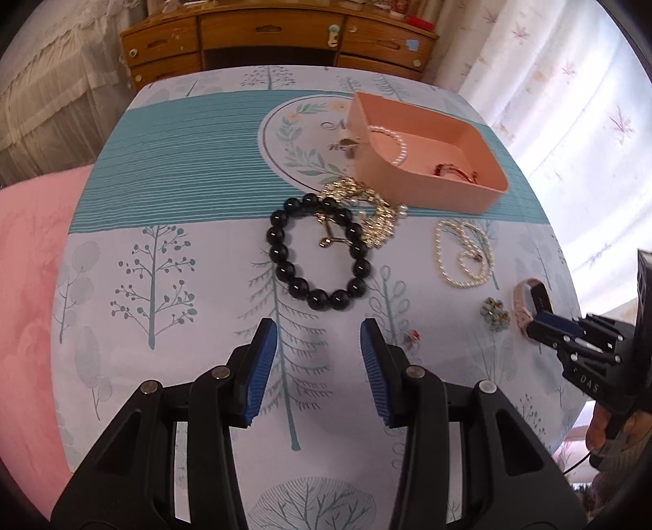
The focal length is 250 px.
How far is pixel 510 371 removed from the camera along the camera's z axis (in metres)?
0.17

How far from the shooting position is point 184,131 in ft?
0.81

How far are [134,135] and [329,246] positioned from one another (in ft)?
0.98

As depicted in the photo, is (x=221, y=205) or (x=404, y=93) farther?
(x=404, y=93)

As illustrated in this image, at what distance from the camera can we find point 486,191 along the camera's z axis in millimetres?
205

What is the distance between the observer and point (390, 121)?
271 mm

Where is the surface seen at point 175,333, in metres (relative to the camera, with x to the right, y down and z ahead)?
(-0.106, 0.056, 0.157)

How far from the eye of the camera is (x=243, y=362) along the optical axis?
81mm

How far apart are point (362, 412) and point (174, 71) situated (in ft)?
3.67

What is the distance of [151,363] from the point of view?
0.14 meters

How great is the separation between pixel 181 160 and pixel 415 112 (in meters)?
0.28

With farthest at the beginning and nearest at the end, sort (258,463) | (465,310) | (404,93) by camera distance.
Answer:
(404,93)
(465,310)
(258,463)

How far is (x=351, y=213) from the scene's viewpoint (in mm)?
221

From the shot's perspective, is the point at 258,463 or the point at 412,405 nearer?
the point at 412,405

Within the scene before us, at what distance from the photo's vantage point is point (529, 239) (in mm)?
250

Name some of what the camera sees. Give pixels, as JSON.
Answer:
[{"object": "gold chain", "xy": [369, 208]}]

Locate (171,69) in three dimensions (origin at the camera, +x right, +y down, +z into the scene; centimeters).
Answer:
(-56.2, -71.2, 62.5)

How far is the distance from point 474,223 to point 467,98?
22.75 inches
